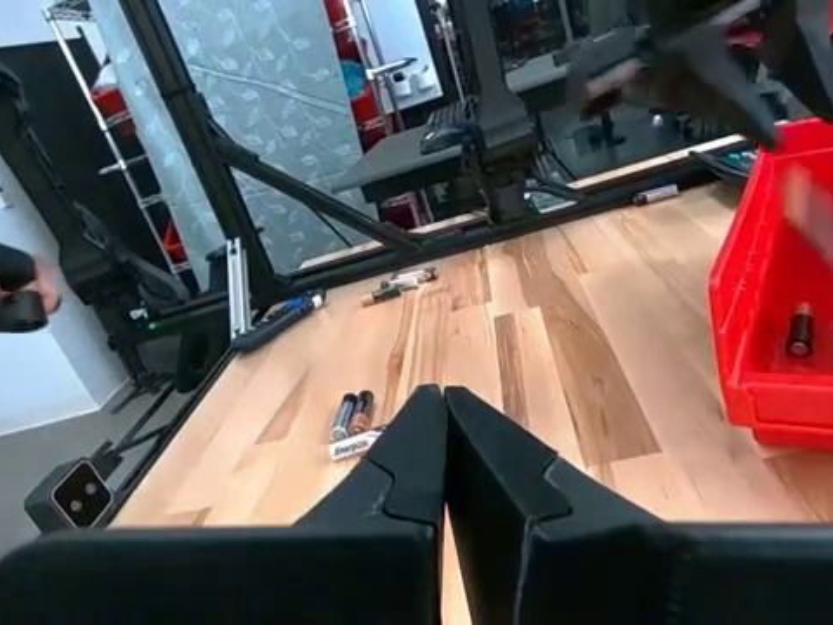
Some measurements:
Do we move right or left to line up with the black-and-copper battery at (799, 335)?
right
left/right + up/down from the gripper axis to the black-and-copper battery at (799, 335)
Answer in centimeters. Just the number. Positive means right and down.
(24.5, 8.4)
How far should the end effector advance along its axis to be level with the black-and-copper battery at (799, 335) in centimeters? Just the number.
23.3
